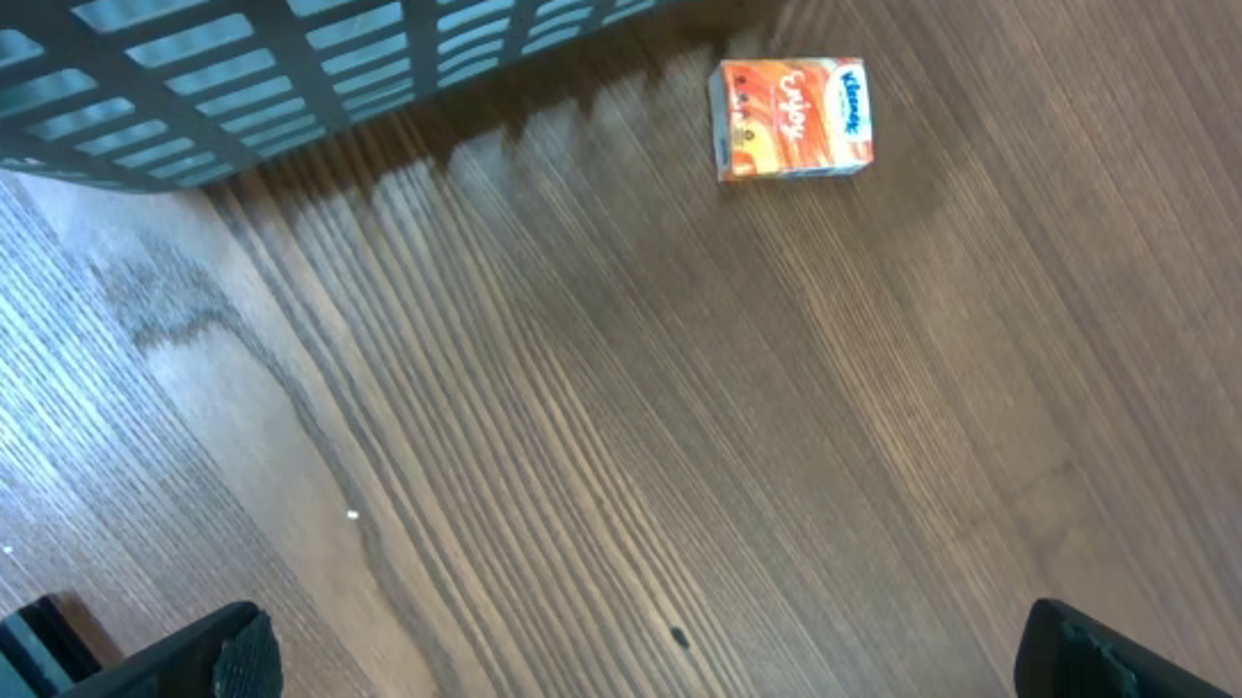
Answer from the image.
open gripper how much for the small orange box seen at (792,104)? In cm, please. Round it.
Approx. 5 cm.

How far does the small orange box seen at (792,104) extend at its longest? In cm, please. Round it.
Approx. 8 cm.

